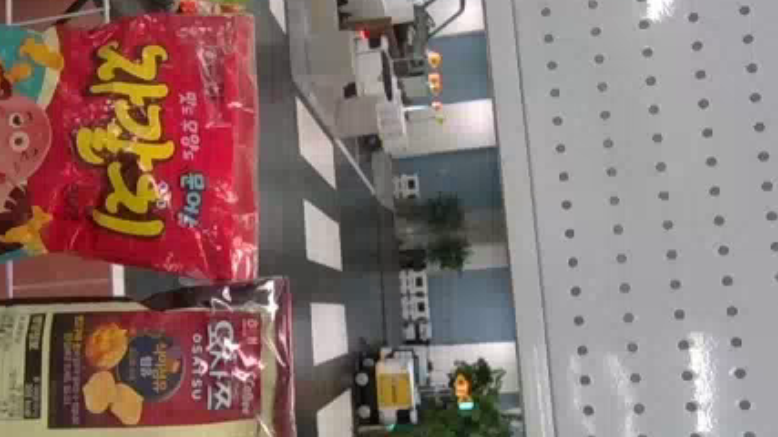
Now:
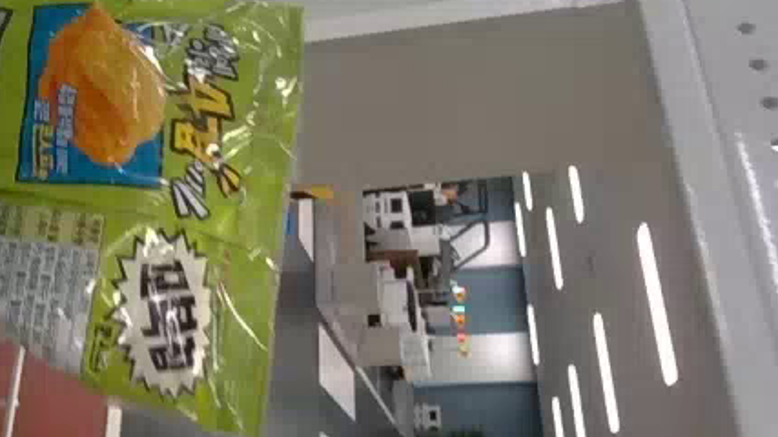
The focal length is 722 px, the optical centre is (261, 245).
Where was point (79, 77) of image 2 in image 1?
out of view
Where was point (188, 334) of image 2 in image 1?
out of view
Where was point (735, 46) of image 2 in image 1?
out of view
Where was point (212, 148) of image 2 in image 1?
out of view
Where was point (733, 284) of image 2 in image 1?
out of view
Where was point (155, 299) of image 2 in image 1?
out of view
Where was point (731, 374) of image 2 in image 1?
out of view
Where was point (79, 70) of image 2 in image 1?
out of view
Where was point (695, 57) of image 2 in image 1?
out of view
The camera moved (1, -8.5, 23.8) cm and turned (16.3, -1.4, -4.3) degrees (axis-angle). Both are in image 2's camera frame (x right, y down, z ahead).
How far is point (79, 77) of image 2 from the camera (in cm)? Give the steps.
In image 1: out of view, so can't triangulate
Depth by eye: about 24.6 cm
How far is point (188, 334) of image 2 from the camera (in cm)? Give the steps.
In image 1: out of view, so can't triangulate
Depth by eye: about 24.5 cm
